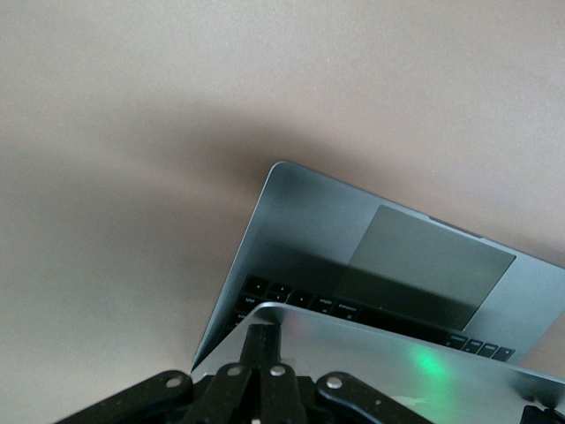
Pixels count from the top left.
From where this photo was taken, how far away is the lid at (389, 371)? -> ~20.5 cm
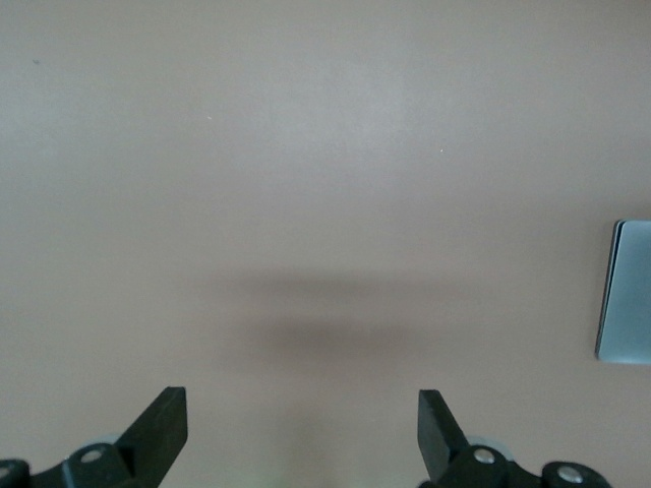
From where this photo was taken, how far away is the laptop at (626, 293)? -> ~55.7 cm
